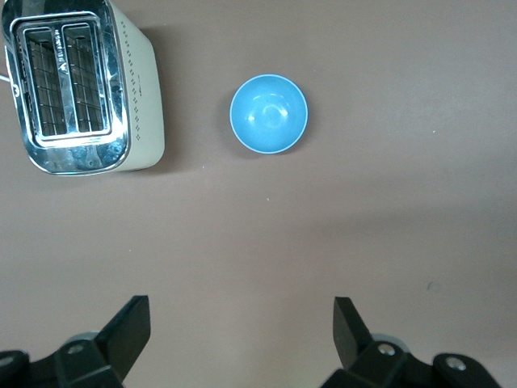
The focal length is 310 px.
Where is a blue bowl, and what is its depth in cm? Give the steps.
Pixel: (269, 113)
Endpoints: (229, 114), (308, 114)
Span in the image = 308 - 229 = 79 px
Actual span ≈ 14.1 cm
Distance = focal length * actual span / span in the image = 310 * 14.1 / 79 = 55.3 cm
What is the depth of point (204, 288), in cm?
63.6
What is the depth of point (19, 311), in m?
0.649
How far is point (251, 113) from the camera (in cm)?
58.0
